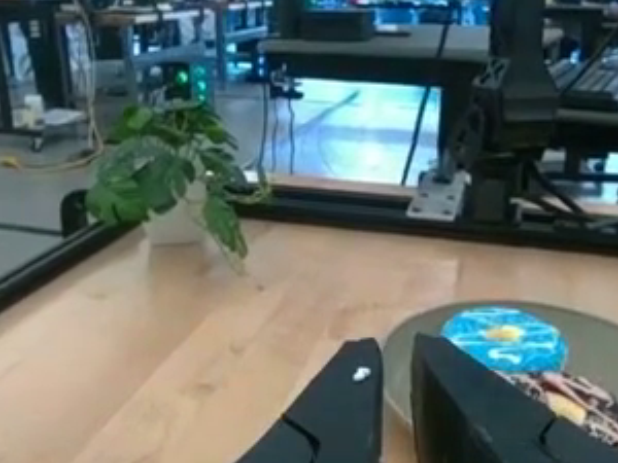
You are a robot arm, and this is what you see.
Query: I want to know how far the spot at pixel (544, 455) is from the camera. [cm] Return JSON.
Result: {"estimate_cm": 6.5}
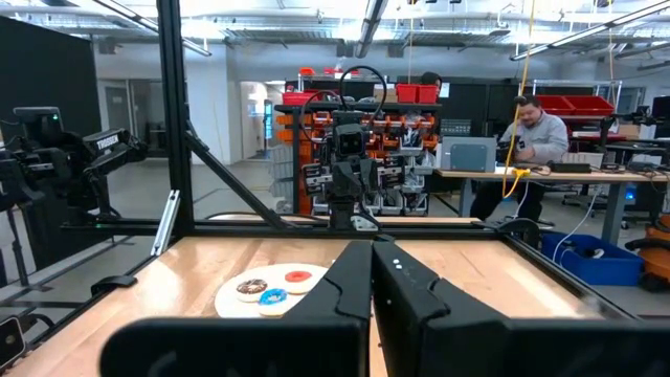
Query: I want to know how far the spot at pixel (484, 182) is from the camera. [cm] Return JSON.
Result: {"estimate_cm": 251.2}
